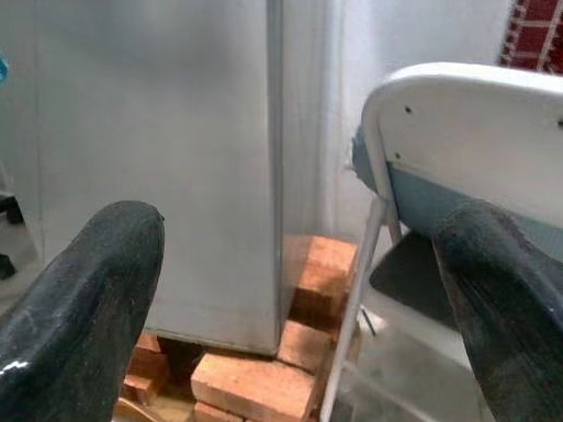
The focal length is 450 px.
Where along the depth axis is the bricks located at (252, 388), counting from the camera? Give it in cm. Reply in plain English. Roughly 74.9 centimetres from the viewpoint.
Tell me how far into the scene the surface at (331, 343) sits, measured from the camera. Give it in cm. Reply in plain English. The camera is 86.2 centimetres from the surface at (331, 343).
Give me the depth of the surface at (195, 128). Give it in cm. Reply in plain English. I'd estimate 53.8 centimetres.
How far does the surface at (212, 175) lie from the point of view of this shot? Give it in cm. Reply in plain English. 57.4 centimetres from the camera.
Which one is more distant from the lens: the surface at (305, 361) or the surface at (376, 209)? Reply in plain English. It would be the surface at (305, 361).
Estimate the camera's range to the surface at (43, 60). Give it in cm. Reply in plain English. It's 53.9 centimetres away.
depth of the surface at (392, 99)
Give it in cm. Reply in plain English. Estimated at 47.8 centimetres.
